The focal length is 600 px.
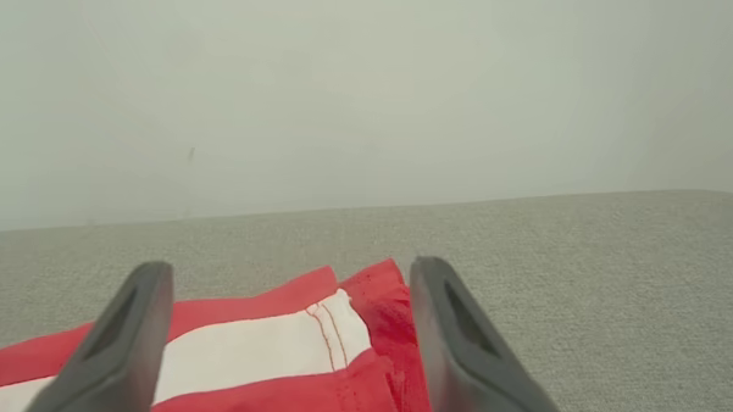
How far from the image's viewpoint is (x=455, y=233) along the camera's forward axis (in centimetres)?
41.3

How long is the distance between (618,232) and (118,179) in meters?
0.470

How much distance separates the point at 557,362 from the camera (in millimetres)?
284

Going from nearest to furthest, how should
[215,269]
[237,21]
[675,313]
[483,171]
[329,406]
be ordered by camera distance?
[329,406] → [675,313] → [215,269] → [237,21] → [483,171]

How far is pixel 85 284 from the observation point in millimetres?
356

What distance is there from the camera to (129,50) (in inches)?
22.11

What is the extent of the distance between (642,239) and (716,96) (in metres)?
0.291

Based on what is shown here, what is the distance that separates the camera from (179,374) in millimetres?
213

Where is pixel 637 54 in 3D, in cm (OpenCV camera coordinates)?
(25.2, -14.0, 59.3)

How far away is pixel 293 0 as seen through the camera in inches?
21.96

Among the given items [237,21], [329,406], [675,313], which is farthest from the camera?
[237,21]

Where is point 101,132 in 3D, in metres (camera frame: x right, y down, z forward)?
(-0.266, -0.074, 0.588)

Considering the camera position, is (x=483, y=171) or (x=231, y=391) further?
(x=483, y=171)

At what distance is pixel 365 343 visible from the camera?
0.695ft

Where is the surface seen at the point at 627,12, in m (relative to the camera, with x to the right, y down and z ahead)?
(0.236, -0.174, 0.580)

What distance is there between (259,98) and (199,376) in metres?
0.414

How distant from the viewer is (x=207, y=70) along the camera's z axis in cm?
57.4

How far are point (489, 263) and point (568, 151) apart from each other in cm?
29.9

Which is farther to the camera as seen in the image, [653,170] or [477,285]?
[653,170]

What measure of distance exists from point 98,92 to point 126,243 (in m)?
0.231

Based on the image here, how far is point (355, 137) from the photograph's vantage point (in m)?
0.608

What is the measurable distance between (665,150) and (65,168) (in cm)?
61.1

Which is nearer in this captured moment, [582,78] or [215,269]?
[215,269]
